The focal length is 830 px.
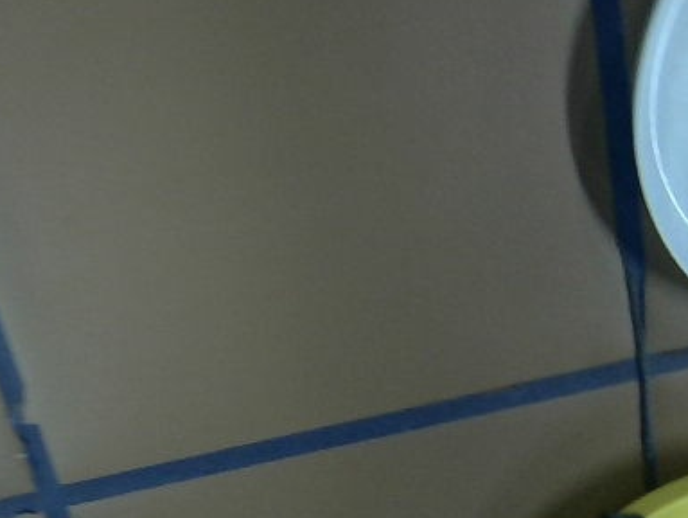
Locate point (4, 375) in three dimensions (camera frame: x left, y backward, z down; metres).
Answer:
(0.130, -0.310, 0.044)

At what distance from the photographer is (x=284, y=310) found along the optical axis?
31.5 cm

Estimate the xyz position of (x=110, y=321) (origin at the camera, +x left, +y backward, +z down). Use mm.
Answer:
(88, -308, 23)

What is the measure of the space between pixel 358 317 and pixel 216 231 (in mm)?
64

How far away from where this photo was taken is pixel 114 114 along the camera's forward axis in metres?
0.282

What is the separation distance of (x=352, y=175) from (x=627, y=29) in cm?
10.7

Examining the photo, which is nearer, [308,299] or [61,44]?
[61,44]

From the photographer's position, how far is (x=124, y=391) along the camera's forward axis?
1.044 ft

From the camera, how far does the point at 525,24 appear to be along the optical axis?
290 mm

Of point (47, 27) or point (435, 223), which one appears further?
point (435, 223)

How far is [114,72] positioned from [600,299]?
20.1 centimetres

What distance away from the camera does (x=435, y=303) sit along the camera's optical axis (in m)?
0.322

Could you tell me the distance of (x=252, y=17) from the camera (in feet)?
0.909

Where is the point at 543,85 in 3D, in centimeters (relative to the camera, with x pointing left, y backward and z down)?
(-7.0, -29.8, -6.1)

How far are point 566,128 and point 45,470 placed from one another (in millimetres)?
239

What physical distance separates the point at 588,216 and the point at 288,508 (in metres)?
0.167

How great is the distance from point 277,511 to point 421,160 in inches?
6.15

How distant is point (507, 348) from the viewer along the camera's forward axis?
0.332m

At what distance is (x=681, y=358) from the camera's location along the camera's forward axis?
1.123ft

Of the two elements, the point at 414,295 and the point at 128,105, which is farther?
the point at 414,295

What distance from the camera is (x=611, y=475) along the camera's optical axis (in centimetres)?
35.8
